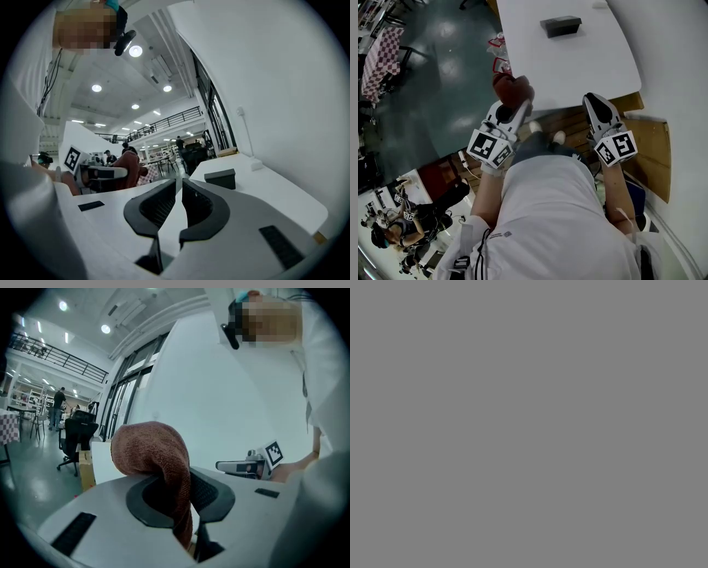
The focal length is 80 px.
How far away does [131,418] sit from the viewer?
6.626 ft

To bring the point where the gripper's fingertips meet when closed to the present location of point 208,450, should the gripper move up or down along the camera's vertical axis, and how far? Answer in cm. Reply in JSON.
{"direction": "down", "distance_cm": 16.5}

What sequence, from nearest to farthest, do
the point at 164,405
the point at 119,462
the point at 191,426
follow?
the point at 119,462 → the point at 191,426 → the point at 164,405

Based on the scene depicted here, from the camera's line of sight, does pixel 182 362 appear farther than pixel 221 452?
Yes

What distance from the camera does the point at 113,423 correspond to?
2.441m

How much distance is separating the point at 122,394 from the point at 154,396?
221.3 cm

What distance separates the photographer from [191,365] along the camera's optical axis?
0.989m

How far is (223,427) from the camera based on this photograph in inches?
27.27

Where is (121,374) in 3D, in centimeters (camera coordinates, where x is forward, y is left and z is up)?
(319.7, 266.0, 255.1)

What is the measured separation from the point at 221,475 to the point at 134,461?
0.098 metres

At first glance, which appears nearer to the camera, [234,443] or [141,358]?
[234,443]

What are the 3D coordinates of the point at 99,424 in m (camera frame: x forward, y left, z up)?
(3.265, 3.825, 0.127)

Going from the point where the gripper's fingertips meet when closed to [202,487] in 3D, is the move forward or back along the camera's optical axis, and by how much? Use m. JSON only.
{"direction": "back", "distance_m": 0.038}

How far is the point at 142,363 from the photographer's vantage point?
91.47 inches

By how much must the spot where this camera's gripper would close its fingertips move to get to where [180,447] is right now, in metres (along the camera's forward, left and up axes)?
(-0.014, 0.003, 0.028)

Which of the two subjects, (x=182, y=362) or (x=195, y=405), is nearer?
(x=195, y=405)

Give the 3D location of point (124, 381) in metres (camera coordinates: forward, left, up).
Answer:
(2.688, 1.973, 1.737)

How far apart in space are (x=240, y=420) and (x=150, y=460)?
818mm

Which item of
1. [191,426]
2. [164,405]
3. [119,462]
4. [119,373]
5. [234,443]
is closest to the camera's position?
[119,462]

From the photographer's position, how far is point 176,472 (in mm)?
81

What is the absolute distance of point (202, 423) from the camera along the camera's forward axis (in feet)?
2.605

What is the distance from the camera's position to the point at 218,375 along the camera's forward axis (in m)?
0.788

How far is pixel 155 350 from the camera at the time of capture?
2.202m

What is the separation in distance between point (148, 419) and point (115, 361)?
222.31 inches

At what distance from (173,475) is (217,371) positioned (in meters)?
1.111

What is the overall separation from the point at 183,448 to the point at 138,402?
226.6 centimetres

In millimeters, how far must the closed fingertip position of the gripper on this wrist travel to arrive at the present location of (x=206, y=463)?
704
